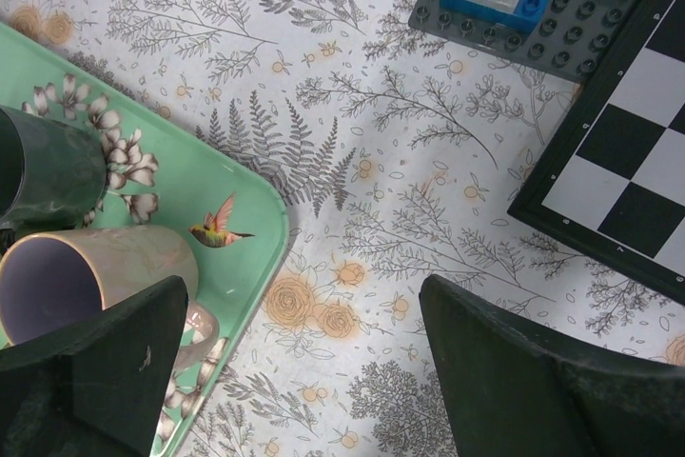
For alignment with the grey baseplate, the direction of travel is right.
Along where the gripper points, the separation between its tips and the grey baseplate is 18.3 cm.
